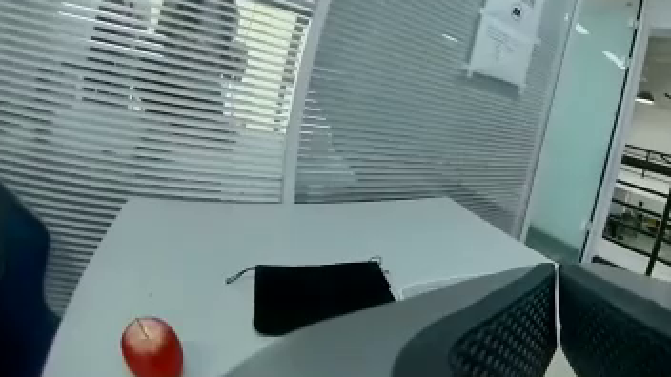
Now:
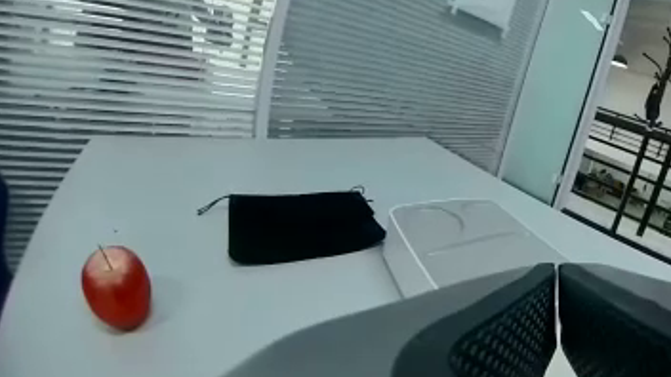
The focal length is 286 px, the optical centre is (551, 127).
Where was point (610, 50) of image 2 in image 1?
[632, 93]
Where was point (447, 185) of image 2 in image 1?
[465, 250]
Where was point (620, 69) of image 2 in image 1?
[647, 105]
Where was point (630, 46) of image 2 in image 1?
[654, 83]
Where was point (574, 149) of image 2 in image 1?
[602, 195]
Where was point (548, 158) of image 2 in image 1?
[575, 206]
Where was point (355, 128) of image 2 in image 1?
[379, 191]
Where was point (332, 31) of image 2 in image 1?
[353, 101]
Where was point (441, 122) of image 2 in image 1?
[463, 180]
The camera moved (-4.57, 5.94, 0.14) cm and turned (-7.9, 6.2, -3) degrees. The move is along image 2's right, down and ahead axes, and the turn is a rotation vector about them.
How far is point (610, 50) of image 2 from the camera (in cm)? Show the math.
Match in image 1: (632, 93)
Lens distortion: small
With the camera's turn undone = (632, 93) rotated by (7.9, -6.2, 3) degrees = (604, 57)
Disparity in y = 57 − 50 = 7 px, too small to triangulate
Depth by eye ≈ 224.3 cm
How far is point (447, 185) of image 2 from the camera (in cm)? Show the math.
Match in image 1: (465, 250)
Lens distortion: too large to triangulate
Depth by eye ≈ 68.4 cm
